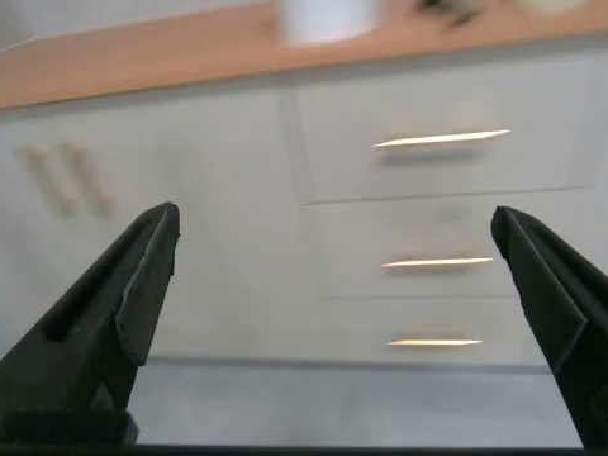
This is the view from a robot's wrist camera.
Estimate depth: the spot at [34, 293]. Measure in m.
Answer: 0.92 metres
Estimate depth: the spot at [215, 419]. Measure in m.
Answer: 0.97 metres
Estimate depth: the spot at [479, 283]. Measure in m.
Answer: 0.72 metres
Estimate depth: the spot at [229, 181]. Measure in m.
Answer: 0.66 metres
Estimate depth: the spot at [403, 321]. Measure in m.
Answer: 0.80 metres
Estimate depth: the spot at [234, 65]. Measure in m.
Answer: 0.52 metres
